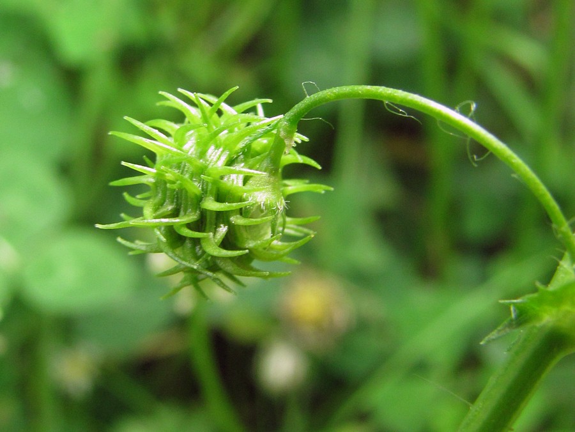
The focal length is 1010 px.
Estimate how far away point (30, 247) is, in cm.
12.1
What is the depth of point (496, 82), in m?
0.147
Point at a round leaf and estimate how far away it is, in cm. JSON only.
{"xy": [78, 275], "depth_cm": 11.9}
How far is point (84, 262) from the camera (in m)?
0.121
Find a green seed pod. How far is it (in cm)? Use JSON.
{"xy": [215, 191], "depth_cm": 6.8}
